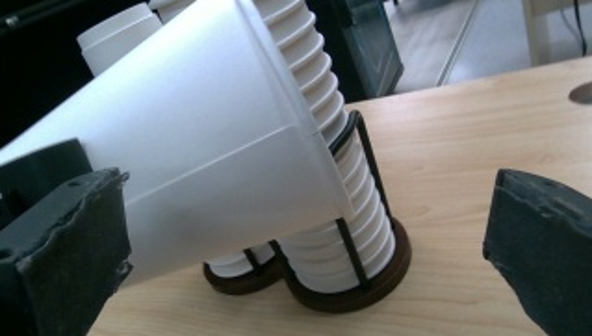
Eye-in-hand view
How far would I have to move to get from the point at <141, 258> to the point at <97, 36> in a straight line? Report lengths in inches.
Best guess: 8.4 in.

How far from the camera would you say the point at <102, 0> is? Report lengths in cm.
I'd estimate 119.6 cm.

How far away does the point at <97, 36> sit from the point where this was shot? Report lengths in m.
Close to 0.276 m.

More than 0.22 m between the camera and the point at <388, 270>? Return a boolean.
True

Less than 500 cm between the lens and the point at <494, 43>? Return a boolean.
True

